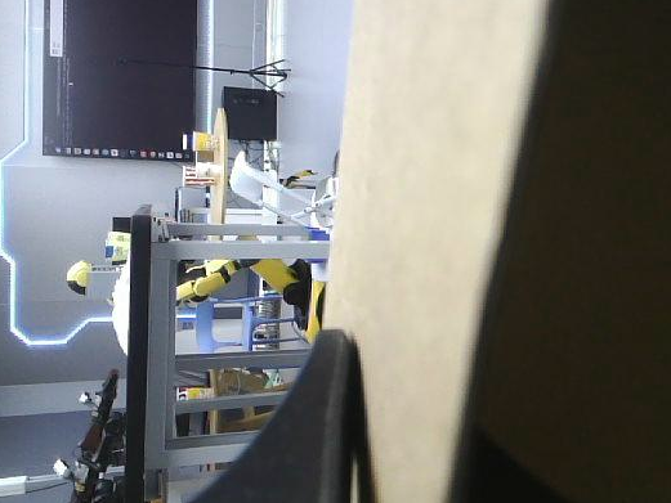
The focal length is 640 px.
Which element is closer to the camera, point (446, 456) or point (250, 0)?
point (446, 456)

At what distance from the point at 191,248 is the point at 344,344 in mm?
1381

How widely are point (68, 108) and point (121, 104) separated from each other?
33.3 centimetres

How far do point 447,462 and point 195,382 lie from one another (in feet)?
10.94

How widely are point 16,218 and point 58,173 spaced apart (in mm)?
404

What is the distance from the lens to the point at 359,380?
103 mm

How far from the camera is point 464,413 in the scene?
2.89 inches

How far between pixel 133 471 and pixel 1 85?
3.68 meters

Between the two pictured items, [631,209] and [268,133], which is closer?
[631,209]

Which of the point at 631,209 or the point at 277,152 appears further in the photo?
the point at 277,152

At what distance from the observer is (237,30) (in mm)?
4574

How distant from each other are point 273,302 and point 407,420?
4.16m

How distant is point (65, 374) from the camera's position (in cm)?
467.7

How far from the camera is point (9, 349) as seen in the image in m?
4.55

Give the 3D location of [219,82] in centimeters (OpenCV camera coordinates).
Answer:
(-84.2, -123.0, 460.2)

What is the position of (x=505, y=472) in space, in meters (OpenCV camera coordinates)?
(0.019, 0.025, 0.072)

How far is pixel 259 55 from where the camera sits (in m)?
4.64

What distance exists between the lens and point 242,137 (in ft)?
14.60

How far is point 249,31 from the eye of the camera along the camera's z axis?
459.7 centimetres

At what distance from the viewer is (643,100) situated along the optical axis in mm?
75

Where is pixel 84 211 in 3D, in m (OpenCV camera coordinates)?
(-1.740, -0.283, 4.510)
